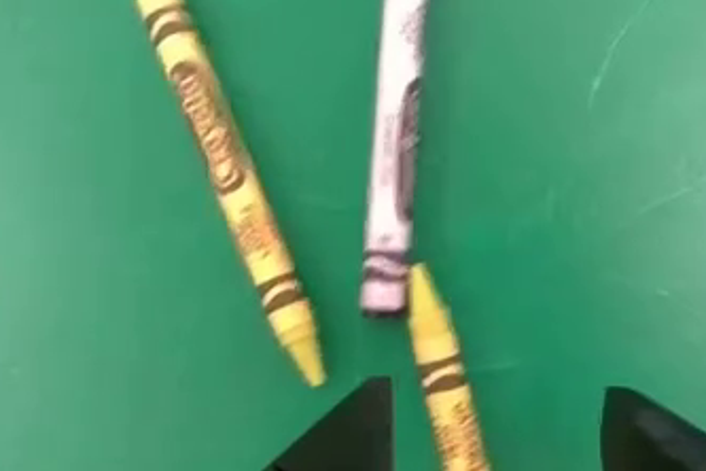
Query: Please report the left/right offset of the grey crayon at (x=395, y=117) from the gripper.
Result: 1.9 cm to the left.
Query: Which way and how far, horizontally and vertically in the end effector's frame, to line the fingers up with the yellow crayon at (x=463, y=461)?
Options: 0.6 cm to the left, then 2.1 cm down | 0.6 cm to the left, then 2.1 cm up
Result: 0.6 cm to the left, then 2.1 cm down
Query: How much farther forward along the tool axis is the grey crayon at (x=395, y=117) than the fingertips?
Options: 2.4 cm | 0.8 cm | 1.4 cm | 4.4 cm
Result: 4.4 cm
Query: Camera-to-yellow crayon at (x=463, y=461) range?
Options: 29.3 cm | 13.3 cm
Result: 13.3 cm
